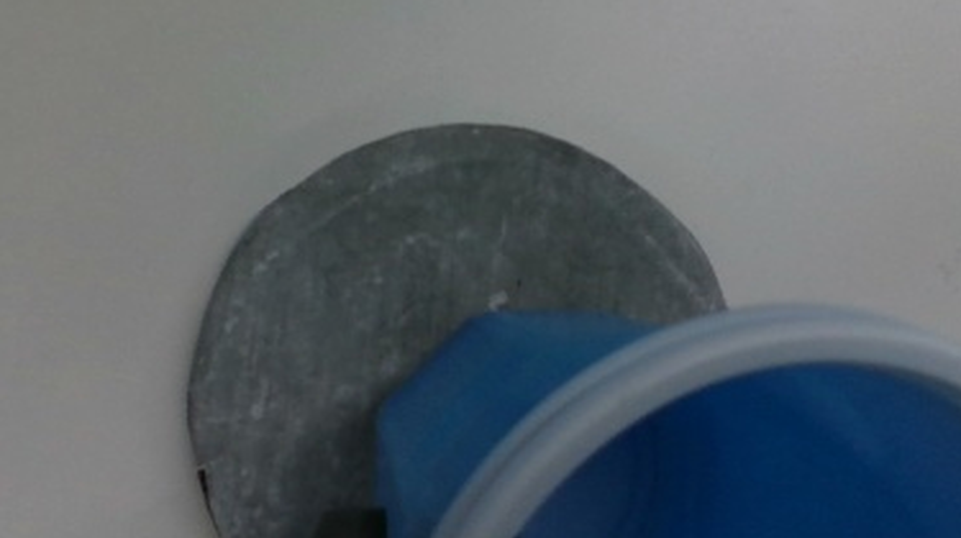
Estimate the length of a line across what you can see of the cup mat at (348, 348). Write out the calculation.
True span: about 8.0 cm
Edges: (190, 450), (622, 174)
Apparent span = sqrt((622 - 190)^2 + (450 - 174)^2) = 513 px
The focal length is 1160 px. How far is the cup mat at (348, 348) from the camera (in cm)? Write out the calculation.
Distance from the camera = focal length * true span / apparent span = 1160 * 8.0 / 513 = 18.1 cm
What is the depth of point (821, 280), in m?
0.191
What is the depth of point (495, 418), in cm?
17.1
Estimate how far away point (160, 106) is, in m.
0.185
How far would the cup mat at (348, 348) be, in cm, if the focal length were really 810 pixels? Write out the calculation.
Distance from the camera = focal length * true span / apparent span = 810 * 8.0 / 513 = 12.6 cm
